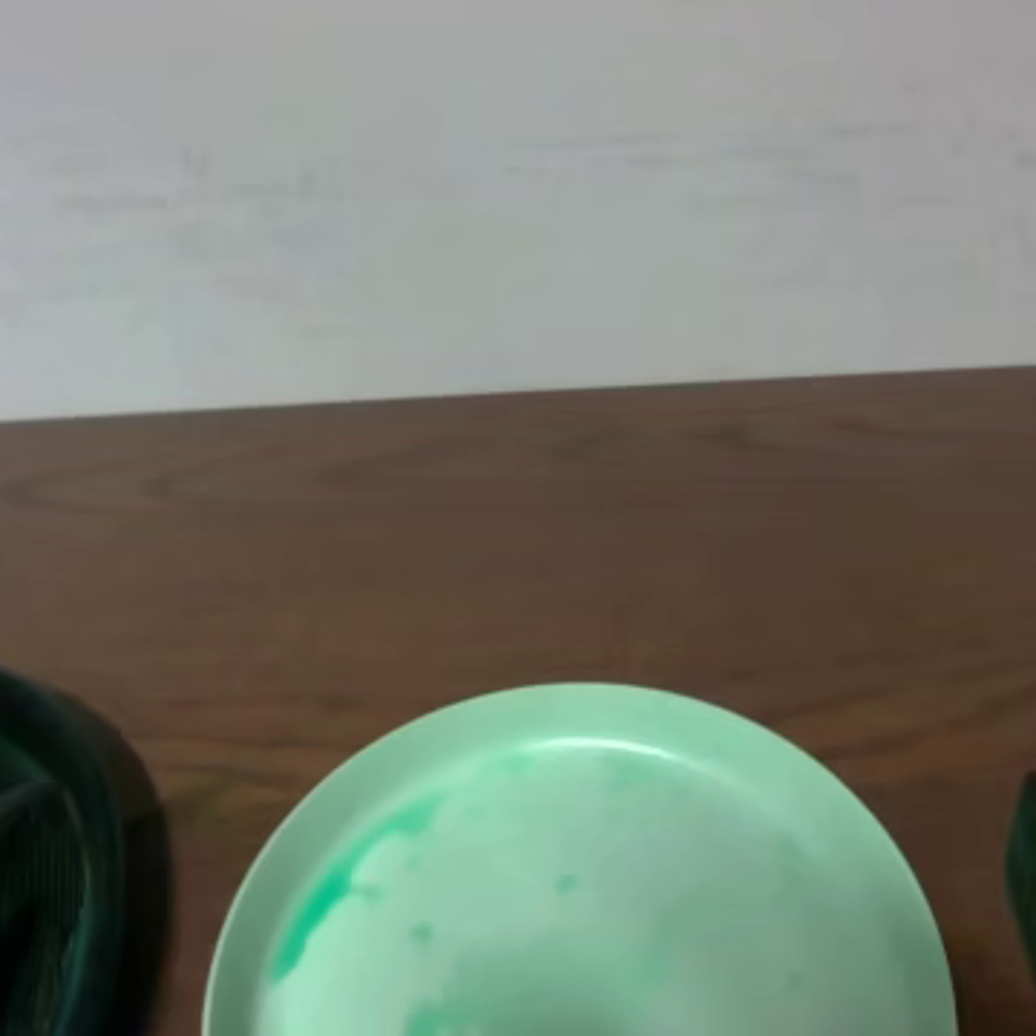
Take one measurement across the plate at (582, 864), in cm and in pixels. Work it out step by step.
True size: about 18.0 cm
Edges: (257, 860), (902, 860)
Size in pixels = 902 - 257 = 645 px
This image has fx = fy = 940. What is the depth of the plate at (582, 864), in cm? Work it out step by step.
Depth = focal length * true size / size in pixels = 940 * 18.0 / 645 = 26.2 cm
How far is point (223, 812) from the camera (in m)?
0.324
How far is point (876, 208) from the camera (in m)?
0.559
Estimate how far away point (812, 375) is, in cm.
61.3
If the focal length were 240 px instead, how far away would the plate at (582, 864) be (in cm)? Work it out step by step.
Depth = focal length * true size / size in pixels = 240 * 18.0 / 645 = 6.7 cm
